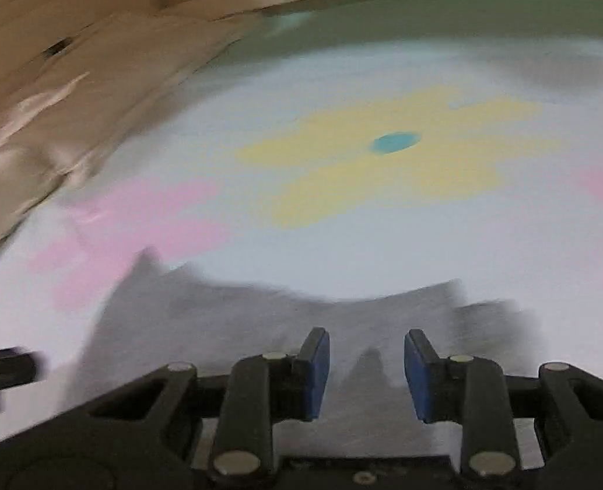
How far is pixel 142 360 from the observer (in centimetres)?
36.4

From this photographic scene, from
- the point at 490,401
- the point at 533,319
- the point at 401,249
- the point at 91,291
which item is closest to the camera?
the point at 490,401

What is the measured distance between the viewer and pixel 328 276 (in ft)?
1.25

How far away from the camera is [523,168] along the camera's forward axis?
410 mm

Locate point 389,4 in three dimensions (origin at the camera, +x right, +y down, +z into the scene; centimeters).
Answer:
(19.7, -58.7, 92.6)

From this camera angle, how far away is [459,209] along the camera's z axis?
0.39 m

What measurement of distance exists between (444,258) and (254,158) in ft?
0.98

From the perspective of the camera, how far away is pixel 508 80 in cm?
55.3

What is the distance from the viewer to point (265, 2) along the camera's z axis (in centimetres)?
101.3

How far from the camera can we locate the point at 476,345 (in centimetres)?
28.7

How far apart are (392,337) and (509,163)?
24.5cm

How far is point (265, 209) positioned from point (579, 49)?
60.0 cm

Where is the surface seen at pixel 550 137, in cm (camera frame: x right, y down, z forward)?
(28.6, -12.7, 43.4)

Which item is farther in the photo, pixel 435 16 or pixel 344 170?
pixel 435 16

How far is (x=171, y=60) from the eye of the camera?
0.90 meters

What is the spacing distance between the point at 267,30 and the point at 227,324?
0.88 m

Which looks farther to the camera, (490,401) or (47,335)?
(47,335)
